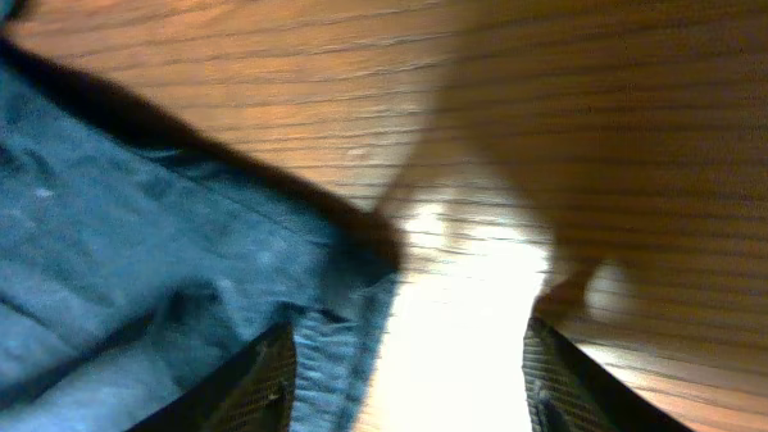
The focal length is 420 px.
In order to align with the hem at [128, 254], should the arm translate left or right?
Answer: Going by the photo, left.
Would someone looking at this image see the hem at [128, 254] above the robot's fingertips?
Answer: Yes.
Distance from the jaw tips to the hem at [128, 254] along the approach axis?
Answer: The hem at [128, 254]: 1.8 in.
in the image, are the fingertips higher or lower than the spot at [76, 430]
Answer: The fingertips are higher in the image.
